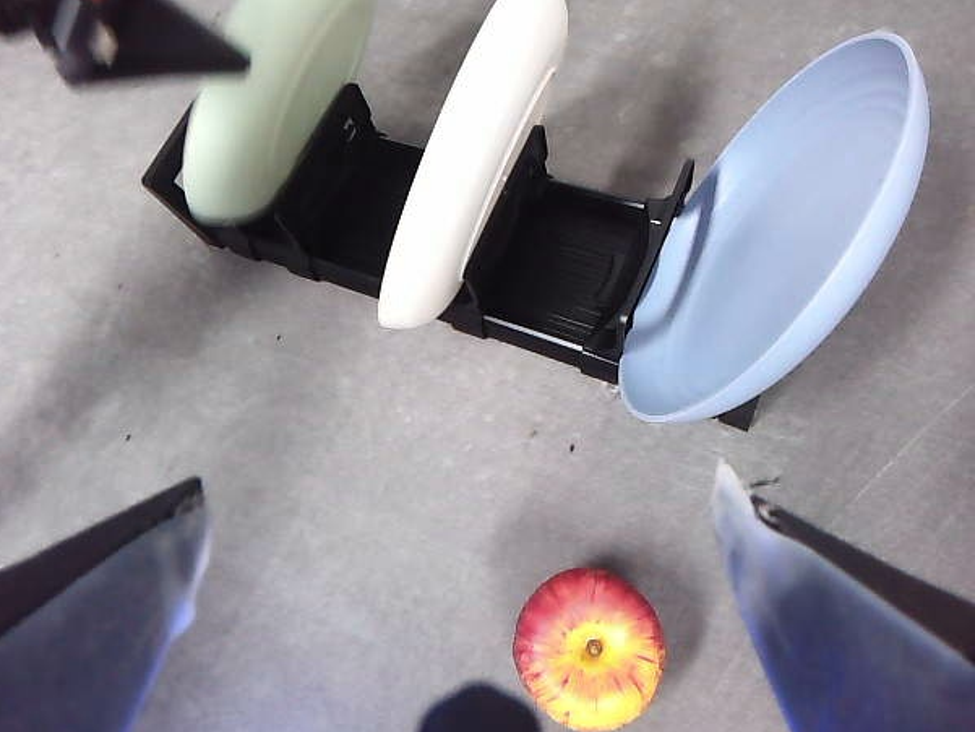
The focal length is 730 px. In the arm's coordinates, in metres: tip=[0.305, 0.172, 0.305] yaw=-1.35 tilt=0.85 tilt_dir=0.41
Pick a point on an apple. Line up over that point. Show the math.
Apple: pixel (579, 615)
Spot straight below the gripper: (575, 645)
Offset right in the image ≈ 0.021 m
Offset up in the image ≈ -0.025 m, after correcting for the viewing angle (in raw pixels, the point is above the landing spot)
Image right, in the arm's axes = (cos(yaw), sin(yaw)) = (cos(-1.35), sin(-1.35)) = (0.219, -0.976)
Image up, in the arm's axes = (-sin(yaw), cos(yaw)) = (0.976, 0.219)
Move = offset right * image right + offset up * image up = 0.021 * (0.219, -0.976) + (-0.025) * (0.976, 0.219) = (-0.020, -0.026) m
Goal = tip + move = (0.305, 0.172) + (-0.020, -0.026) = (0.285, 0.146) m
Distance to move = sqrt((-0.020)^2 + (-0.026)^2) = 0.033 m
Lined up already (within 0.02 m)? 0.033 >= 0.02, so no
